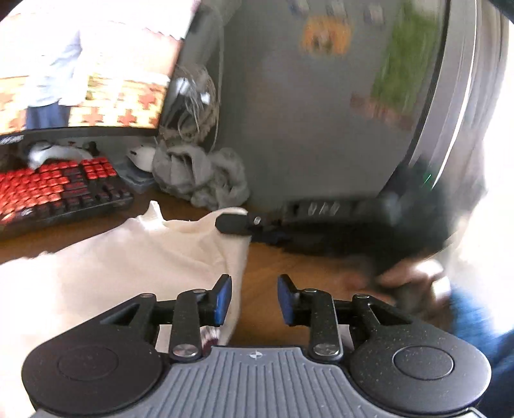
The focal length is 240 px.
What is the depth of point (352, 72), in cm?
33.2
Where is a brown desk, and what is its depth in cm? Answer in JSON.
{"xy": [289, 267], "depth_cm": 33.5}
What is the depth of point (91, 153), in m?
0.389
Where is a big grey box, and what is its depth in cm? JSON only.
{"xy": [321, 106], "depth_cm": 38.2}
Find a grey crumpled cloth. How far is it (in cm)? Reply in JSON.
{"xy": [202, 177], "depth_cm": 39.7}
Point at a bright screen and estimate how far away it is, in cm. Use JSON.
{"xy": [84, 68], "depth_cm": 24.4}
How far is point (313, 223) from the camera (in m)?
0.177
